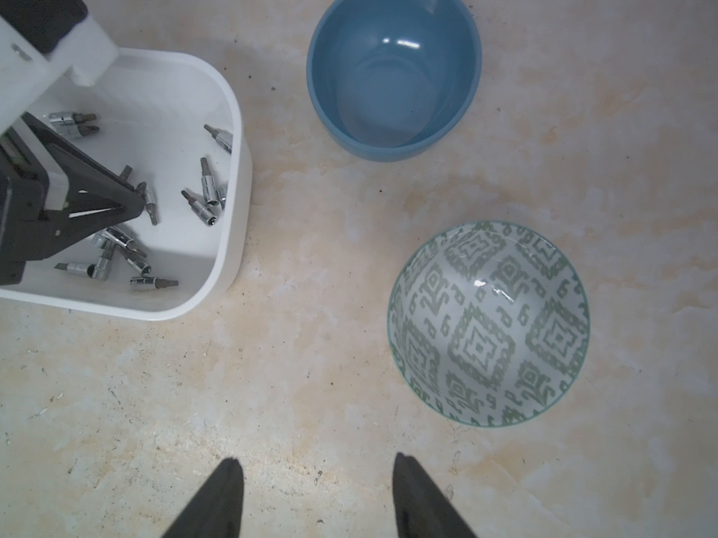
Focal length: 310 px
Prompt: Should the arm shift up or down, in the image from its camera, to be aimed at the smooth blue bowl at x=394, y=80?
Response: Shift up.

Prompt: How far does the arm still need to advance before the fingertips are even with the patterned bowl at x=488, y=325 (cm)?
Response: It's 12.8 cm.

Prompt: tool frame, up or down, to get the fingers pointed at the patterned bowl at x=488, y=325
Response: Shift down.

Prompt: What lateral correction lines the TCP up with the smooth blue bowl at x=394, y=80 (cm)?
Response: Best guess: 5.8 cm to the right.

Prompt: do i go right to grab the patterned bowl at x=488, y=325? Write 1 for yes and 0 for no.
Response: 1

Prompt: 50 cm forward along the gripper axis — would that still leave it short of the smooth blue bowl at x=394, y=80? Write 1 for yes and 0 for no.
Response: 0

